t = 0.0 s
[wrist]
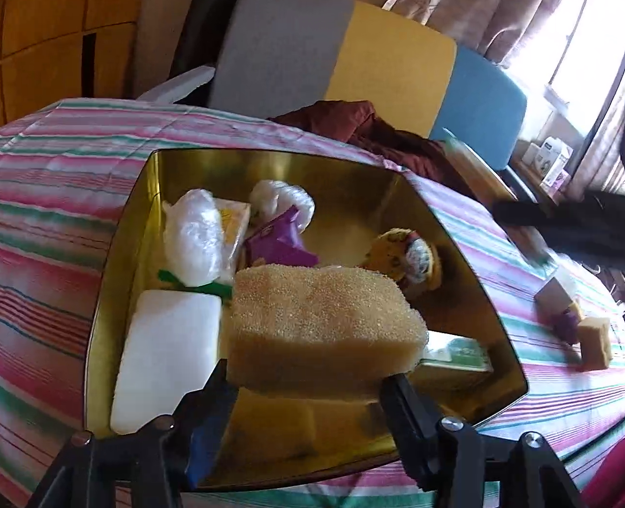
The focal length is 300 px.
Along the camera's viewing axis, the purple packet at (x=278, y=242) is twenty-one centimetres out.
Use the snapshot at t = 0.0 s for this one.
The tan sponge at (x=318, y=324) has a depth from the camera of ten centimetres.
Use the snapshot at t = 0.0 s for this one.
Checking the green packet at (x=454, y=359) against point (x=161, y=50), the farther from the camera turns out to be point (x=161, y=50).
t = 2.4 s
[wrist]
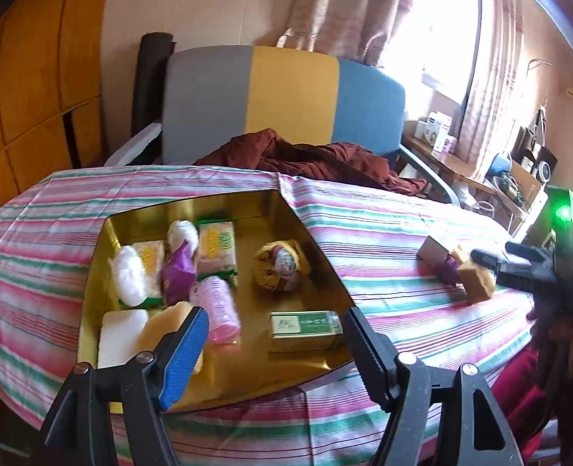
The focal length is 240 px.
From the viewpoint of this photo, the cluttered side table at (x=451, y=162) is one hundred seven centimetres away.
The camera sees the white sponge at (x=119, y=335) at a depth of eighteen centimetres.
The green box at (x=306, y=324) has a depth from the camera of twenty-two centimetres.
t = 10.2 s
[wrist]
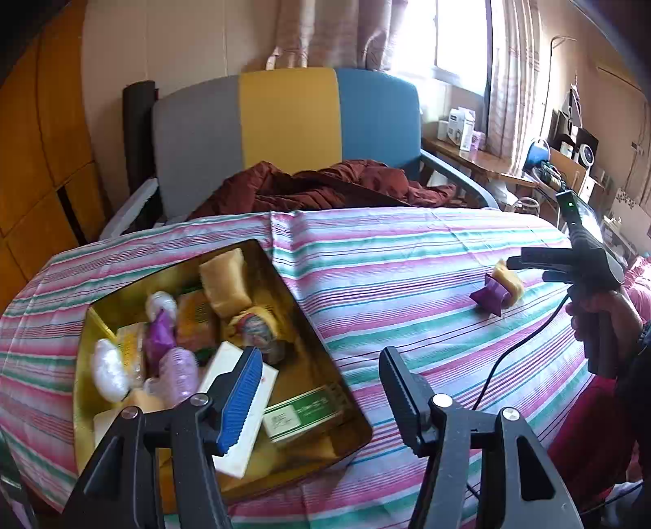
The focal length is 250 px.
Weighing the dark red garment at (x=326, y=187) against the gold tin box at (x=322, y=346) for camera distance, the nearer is the gold tin box.
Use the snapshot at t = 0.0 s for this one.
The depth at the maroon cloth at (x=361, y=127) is sixty centimetres.
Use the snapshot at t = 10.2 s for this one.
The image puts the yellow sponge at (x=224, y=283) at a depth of twenty-six centimetres.
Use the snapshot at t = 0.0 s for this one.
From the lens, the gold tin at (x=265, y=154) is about twenty-nine centimetres away.
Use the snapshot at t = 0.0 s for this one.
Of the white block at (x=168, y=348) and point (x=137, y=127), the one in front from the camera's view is the white block at (x=168, y=348).
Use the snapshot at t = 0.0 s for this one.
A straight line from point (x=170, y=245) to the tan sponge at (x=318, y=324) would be twelve centimetres long.
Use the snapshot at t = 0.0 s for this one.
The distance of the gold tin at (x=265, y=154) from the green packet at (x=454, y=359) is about twenty-five centimetres.
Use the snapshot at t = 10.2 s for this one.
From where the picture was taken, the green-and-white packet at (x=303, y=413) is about eighteen centimetres away.
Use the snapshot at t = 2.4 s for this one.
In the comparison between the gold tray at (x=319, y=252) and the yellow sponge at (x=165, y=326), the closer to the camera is the yellow sponge.
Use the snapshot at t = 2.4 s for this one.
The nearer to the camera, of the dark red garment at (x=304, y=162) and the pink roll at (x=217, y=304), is the pink roll.
